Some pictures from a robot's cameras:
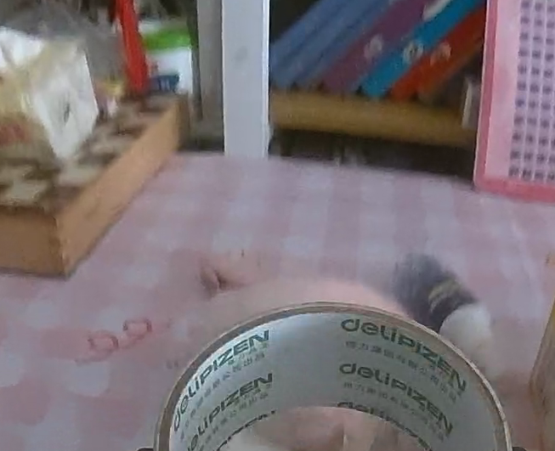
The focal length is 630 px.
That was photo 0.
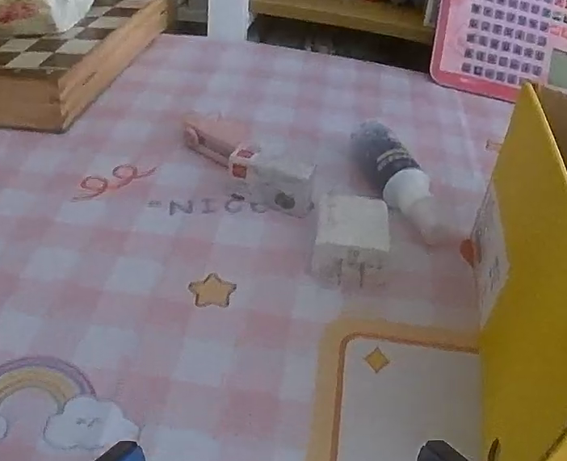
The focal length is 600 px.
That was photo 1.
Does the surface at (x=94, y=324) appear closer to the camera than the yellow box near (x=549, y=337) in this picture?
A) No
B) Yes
A

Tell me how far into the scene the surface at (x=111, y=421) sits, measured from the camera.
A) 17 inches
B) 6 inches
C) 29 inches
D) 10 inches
D

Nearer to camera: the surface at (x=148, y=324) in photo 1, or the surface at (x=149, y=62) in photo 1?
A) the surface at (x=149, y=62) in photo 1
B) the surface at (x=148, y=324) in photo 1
B

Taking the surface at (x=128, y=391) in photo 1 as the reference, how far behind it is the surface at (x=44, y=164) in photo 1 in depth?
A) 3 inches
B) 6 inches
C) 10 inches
B

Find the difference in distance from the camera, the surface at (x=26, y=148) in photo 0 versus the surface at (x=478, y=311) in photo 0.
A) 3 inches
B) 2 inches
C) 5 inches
C

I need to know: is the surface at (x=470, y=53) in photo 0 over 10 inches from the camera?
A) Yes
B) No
A

